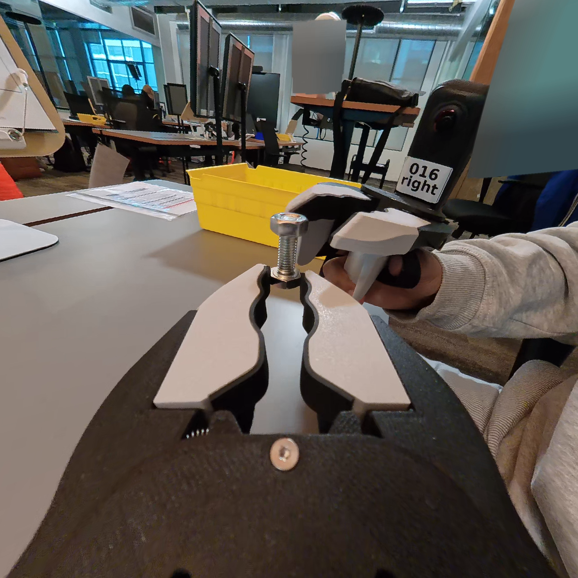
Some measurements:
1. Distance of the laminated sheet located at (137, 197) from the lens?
Its depth is about 23.8 in.
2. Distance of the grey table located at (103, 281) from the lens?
Its depth is about 11.9 in.
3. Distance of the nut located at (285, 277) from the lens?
Its depth is about 5.2 in.
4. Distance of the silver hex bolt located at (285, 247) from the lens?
Its depth is about 4.9 in.
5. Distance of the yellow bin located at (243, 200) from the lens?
Its depth is about 15.8 in.
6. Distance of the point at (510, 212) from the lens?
Its depth is about 69.1 in.
